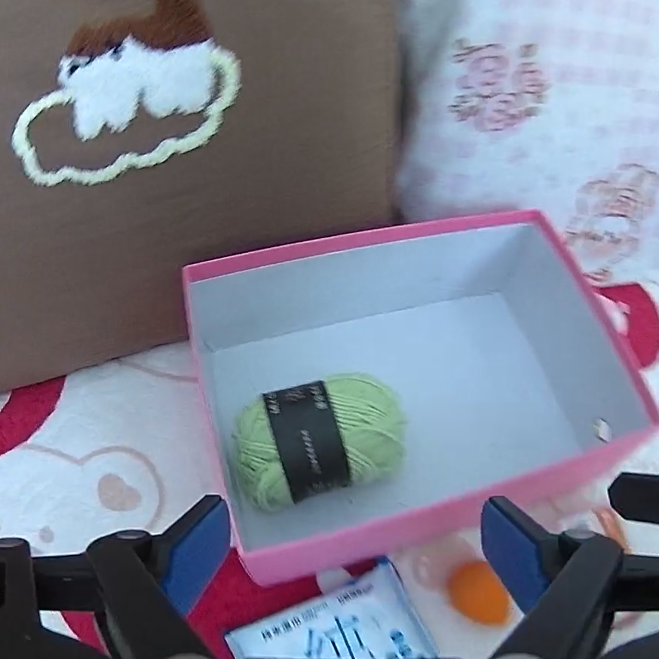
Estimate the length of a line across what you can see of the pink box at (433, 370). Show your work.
Actual size ≈ 31.4 cm
Opposite edges: (210, 430), (610, 323)
Apparent size = √((610 - 210)² + (430 - 323)²) = 414 px
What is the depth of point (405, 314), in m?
0.50
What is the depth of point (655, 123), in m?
0.41
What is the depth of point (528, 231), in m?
0.45
